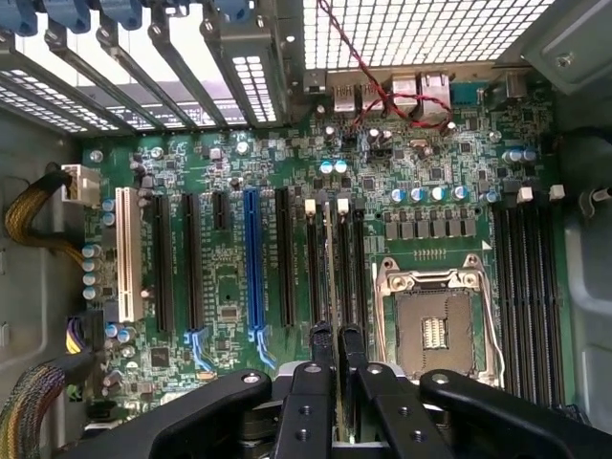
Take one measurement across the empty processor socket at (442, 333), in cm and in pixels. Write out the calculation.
Real size ≈ 4.8 cm
Opposite edges: (398, 337), (471, 332)
Size in pixels = √((471 − 398)² + (337 − 332)²) = 73 px
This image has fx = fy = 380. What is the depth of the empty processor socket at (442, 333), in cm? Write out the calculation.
Distance = focal length × real size ÷ size in pixels = 380 × 4.8 ÷ 73 = 25.0 cm
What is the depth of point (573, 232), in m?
0.244
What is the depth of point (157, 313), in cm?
24.1
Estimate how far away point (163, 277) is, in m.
0.243
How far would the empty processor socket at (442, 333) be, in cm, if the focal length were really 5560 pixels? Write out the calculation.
Distance = focal length × real size ÷ size in pixels = 5560 × 4.8 ÷ 73 = 365.6 cm
